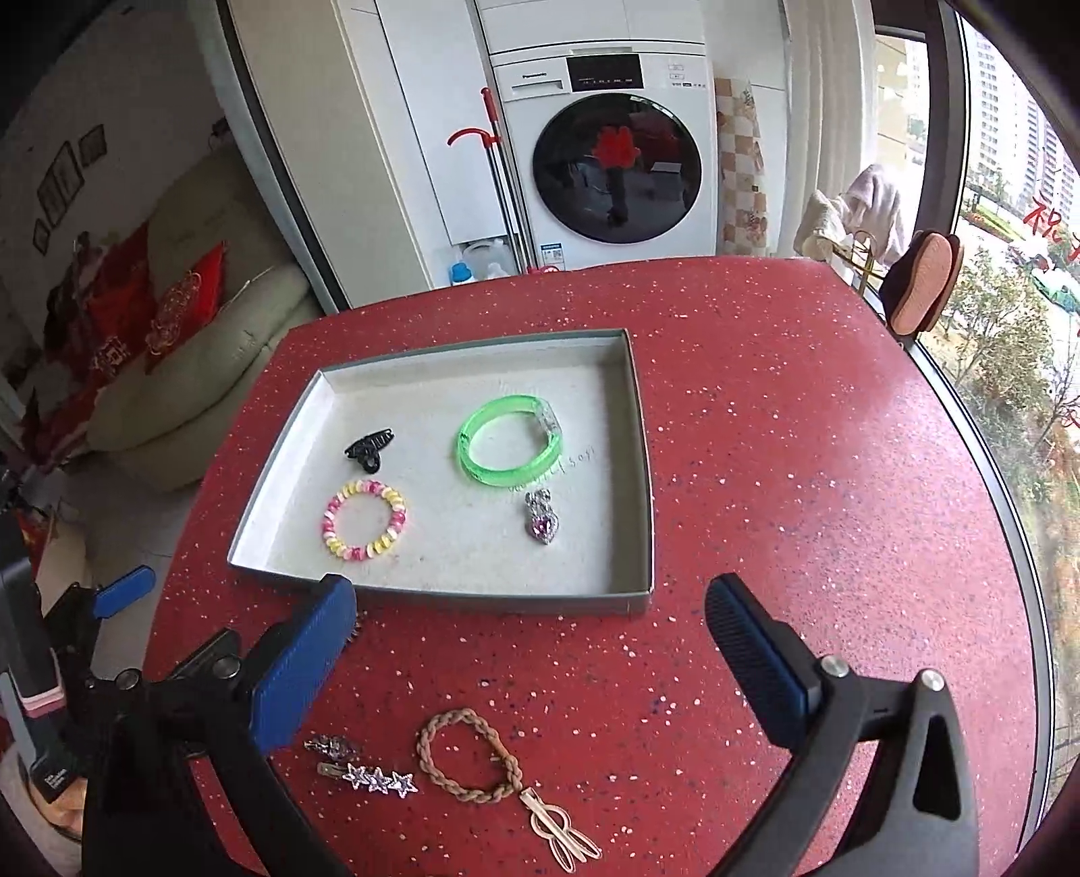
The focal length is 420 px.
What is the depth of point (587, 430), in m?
0.295
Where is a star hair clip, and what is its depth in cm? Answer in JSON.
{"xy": [368, 775], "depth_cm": 17.1}
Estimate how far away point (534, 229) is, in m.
1.140
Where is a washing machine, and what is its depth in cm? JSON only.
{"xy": [607, 148], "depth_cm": 90.6}
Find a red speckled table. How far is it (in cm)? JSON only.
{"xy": [775, 472], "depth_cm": 24.7}
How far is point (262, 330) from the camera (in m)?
0.803
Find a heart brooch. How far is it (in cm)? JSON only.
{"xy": [541, 516], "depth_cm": 25.0}
